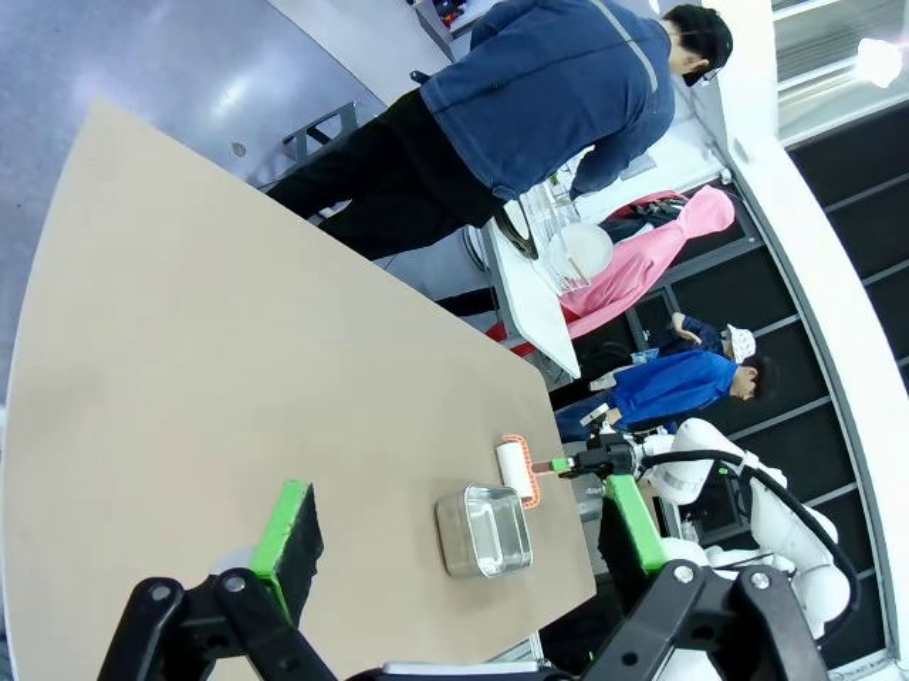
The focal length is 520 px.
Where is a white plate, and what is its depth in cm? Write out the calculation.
Position in the image: (588, 244)
Edges: (561, 232), (601, 272)
Size in the image = sqrt((601 - 561)^2 + (272 - 232)^2) = 57 px
Physical size ≈ 21.8 cm
Depth = focal length * physical size / size in the image = 520 * 21.8 / 57 = 198.9 cm
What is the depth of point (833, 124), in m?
3.281
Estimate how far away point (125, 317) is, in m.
0.365
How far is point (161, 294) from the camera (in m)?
0.405
